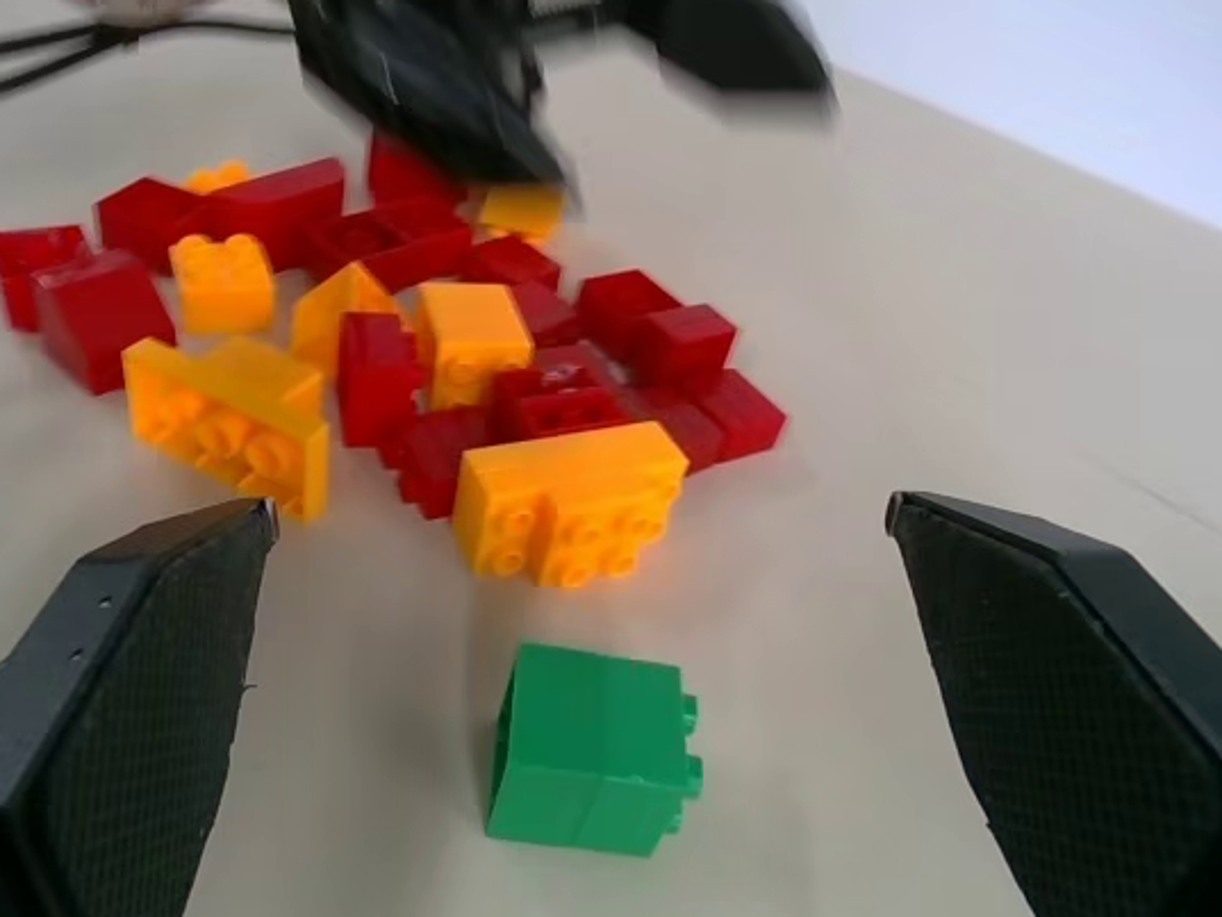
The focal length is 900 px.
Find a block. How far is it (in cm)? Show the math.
Position in the image: (597, 747)
Endpoints: (498, 739), (701, 763)
Span in the image = sqrt((701 - 498)^2 + (763 - 739)^2) = 204 px
True span ≈ 4.3 cm
Depth = focal length * true span / span in the image = 900 * 4.3 / 204 = 19.0 cm
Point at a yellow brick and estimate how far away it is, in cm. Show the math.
Position in the image: (570, 504)
Endpoints: (453, 529), (678, 494)
Span in the image = sqrt((678 - 453)^2 + (529 - 494)^2) = 228 px
True span ≈ 6.4 cm
Depth = focal length * true span / span in the image = 900 * 6.4 / 228 = 25.3 cm
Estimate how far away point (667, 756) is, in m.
0.181
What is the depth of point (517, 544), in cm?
24.3
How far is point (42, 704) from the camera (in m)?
0.060
